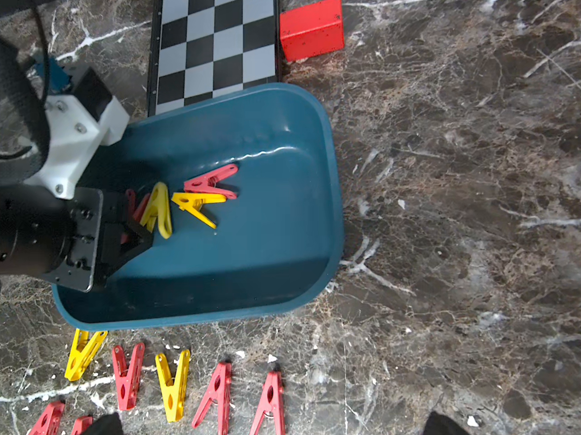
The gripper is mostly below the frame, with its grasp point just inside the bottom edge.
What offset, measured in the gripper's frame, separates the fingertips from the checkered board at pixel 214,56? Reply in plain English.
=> 0.060 m to the left, 0.117 m up and 0.295 m forward in the hand's frame.
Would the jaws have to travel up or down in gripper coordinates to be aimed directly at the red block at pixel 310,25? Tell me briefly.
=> It's up.
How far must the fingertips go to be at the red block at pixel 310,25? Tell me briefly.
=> Approximately 0.314 m.
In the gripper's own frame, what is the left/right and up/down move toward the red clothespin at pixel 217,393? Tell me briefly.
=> You'd move 0.046 m to the left and 0.124 m down.
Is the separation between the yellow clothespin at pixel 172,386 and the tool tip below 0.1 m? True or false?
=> false
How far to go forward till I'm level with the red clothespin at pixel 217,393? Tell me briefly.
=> The red clothespin at pixel 217,393: 0.117 m.
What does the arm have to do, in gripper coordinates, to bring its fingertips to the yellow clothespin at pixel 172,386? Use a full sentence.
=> It's 0.088 m to the left, 0.129 m down and 0.128 m forward.
